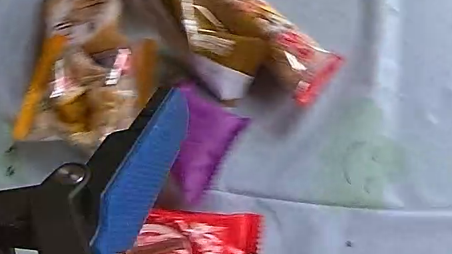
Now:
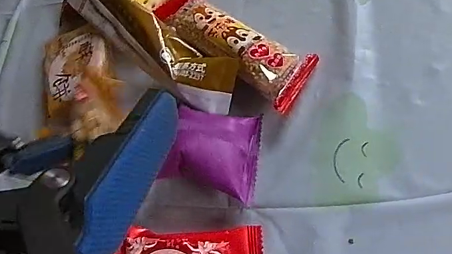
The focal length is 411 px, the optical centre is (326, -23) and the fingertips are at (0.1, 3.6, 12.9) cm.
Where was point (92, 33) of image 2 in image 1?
out of view
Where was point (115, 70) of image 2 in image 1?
[125, 26]
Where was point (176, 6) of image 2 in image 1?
out of view
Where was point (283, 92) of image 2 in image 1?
[307, 85]
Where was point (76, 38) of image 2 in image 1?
out of view
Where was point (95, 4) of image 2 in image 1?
out of view
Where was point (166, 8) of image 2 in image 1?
out of view
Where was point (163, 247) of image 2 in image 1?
[152, 222]
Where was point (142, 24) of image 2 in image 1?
out of view
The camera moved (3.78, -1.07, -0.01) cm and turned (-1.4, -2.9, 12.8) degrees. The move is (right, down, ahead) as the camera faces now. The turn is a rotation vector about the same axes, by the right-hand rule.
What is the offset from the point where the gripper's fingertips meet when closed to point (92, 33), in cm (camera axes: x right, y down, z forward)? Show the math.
Match in image 1: out of view, so can't triangulate
Depth by eye ≈ 27.6 cm
Right of the camera ≈ -17.9 cm
Down from the camera ≈ 4.3 cm
From the fingertips = (right, down, depth) − fingertips = (-17.9, 4.3, 27.6) − (0.1, 3.6, 12.9) = (-18.0, 0.7, 14.7) cm
Between the fingers? no
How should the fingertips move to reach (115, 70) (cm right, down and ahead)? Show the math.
Match in image 1: (125, 26)
Lens distortion: too large to triangulate
Depth by eye ≈ 26.3 cm
Right of the camera ≈ -15.2 cm
Down from the camera ≈ 6.7 cm
From the fingertips = (right, down, depth) − fingertips = (-15.2, 6.7, 26.3) − (0.1, 3.6, 12.9) = (-15.3, 3.1, 13.4) cm
Between the fingers? no
